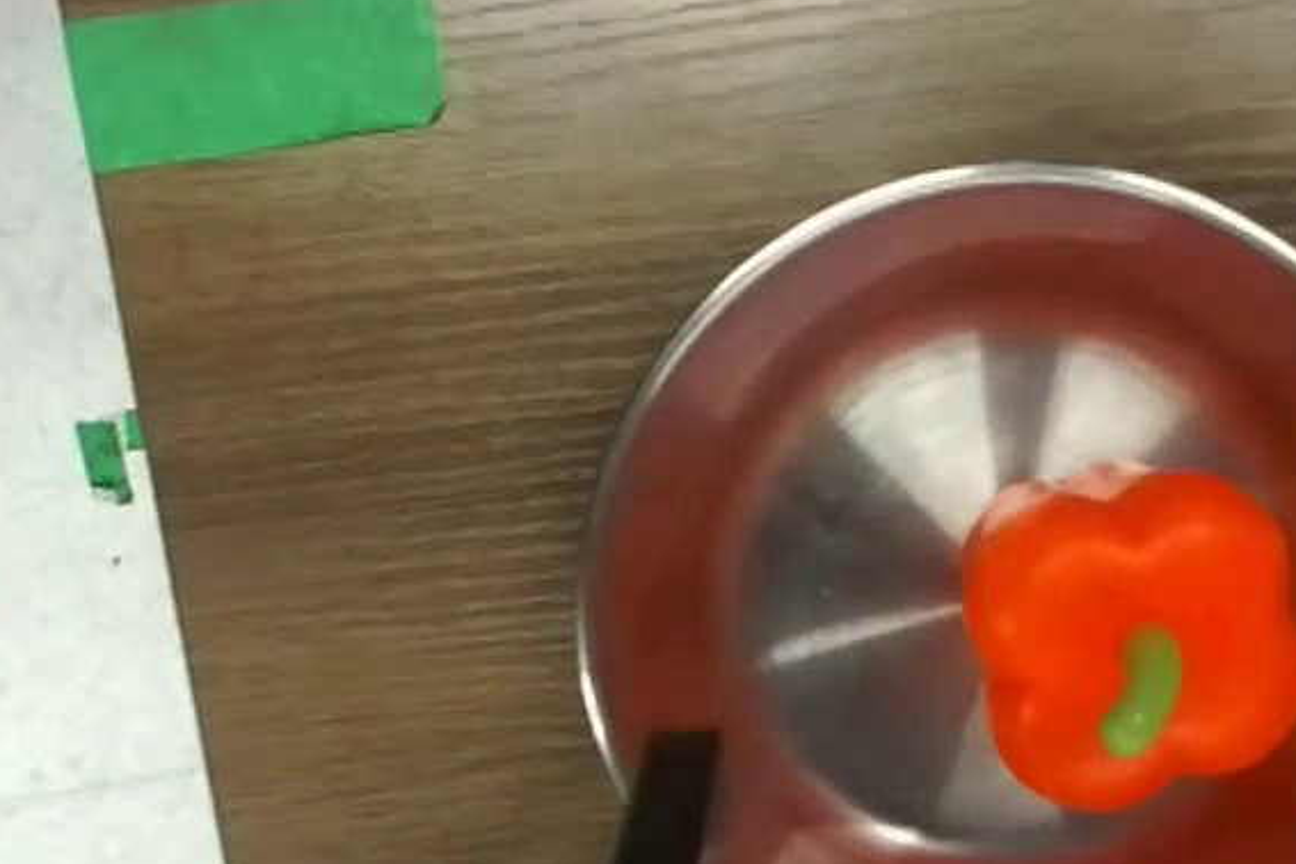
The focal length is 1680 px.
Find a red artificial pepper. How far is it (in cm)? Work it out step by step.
Pixel: (1137, 641)
Opposite edges: (1102, 470), (1168, 783)
Span in pixels = √((1168 − 1102)² + (783 − 470)²) = 320 px
Actual span ≈ 4.7 cm
Depth = focal length × actual span ÷ span in pixels = 1680 × 4.7 ÷ 320 = 24.7 cm
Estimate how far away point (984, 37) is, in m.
0.274
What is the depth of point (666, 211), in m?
0.278
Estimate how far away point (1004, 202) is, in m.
0.258
